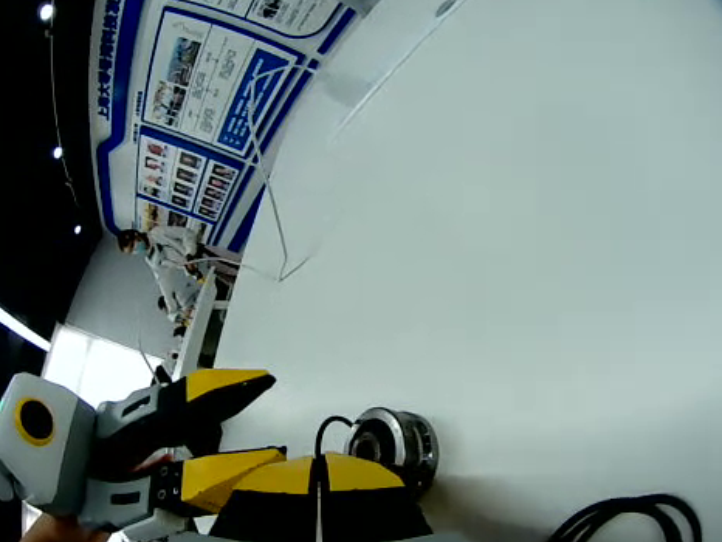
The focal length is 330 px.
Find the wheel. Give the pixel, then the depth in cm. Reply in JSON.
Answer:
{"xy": [394, 443], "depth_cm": 10.8}

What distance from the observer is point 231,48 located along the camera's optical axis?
1.74 meters

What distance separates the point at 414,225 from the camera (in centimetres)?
19.1

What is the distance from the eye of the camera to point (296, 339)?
282 millimetres

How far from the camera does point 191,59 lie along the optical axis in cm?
176.2

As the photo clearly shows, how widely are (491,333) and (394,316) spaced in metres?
0.07

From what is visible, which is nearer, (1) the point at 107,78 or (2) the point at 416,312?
(2) the point at 416,312

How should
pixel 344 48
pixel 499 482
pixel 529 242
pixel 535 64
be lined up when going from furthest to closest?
pixel 344 48 → pixel 535 64 → pixel 529 242 → pixel 499 482

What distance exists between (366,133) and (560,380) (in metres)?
0.31

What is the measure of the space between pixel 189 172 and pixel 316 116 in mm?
2766

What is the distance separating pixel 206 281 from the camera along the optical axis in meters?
1.98

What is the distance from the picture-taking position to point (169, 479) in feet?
0.36

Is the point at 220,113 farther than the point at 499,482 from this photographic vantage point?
Yes

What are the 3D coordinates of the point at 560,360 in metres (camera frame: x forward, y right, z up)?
(0.088, 0.065, -0.026)

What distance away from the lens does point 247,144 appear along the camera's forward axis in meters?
2.55

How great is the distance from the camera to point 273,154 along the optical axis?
2.65 metres

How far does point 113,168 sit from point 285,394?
3.67 meters

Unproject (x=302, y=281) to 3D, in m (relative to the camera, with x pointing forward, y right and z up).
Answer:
(0.324, -0.058, -0.010)
